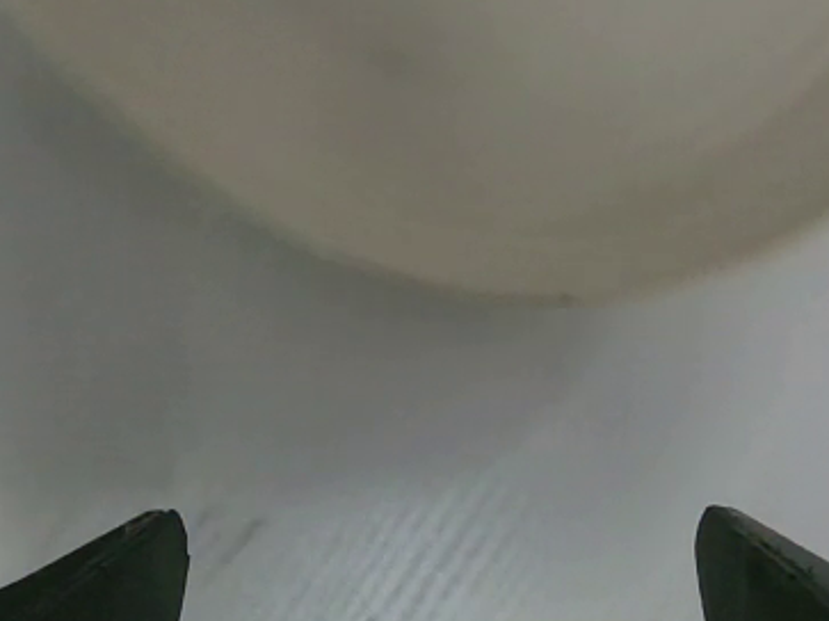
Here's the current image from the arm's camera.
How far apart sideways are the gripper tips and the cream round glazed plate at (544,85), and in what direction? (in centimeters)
Right by 1.9 cm.
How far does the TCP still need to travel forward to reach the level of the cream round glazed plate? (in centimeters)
6.8 cm.
